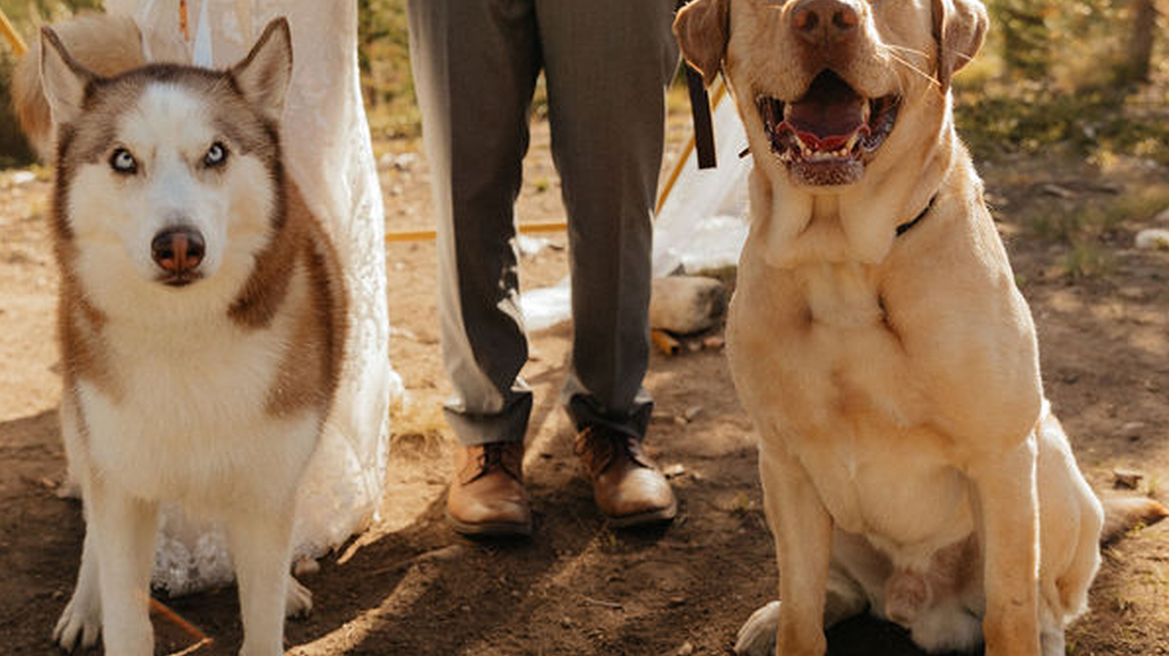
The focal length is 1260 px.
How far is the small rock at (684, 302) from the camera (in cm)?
510.9
